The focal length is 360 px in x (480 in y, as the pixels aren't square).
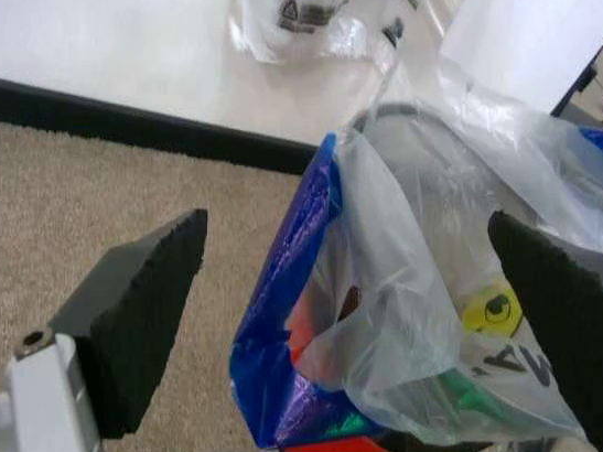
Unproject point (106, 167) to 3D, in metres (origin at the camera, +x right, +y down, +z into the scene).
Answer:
(-0.266, -0.061, 0.500)

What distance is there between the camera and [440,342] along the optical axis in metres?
0.19

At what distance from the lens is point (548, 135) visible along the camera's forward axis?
10.28 inches

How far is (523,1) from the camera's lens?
1.711 feet

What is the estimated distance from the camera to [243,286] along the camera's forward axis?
1.614 ft

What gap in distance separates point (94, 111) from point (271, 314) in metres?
0.40

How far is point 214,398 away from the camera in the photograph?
411 millimetres

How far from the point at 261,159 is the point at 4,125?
0.34 meters

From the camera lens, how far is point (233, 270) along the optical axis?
49.8 cm

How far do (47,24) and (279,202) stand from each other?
0.34 m

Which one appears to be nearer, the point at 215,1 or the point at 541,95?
the point at 215,1

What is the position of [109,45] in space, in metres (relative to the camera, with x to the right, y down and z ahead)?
(-0.236, -0.167, 0.449)

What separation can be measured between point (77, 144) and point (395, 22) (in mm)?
452

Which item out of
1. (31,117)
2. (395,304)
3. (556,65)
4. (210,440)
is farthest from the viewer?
(556,65)

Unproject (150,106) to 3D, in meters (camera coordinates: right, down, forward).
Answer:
(-0.211, -0.126, 0.510)

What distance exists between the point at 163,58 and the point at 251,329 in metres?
0.36

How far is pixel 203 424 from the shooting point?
39.3 cm

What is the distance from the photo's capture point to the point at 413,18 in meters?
0.45

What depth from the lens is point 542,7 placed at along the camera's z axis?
1.751ft

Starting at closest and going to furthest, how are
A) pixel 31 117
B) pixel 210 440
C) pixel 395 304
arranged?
pixel 395 304
pixel 210 440
pixel 31 117

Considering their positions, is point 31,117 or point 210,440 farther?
point 31,117

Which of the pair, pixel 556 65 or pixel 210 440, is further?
pixel 556 65

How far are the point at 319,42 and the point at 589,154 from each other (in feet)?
1.03
